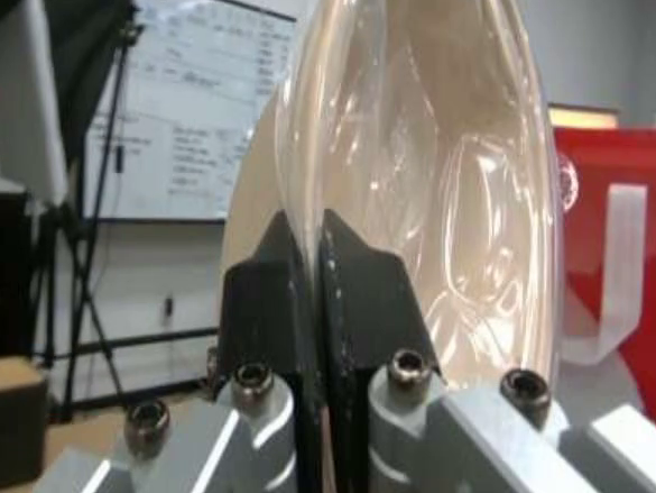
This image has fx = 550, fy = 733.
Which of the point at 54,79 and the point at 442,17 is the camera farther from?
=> point at 54,79
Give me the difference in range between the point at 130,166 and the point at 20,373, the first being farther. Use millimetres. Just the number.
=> 1871
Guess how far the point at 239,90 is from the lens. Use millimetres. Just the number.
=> 2764
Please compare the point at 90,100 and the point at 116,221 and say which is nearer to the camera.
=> point at 90,100
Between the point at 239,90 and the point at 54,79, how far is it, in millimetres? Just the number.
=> 1723
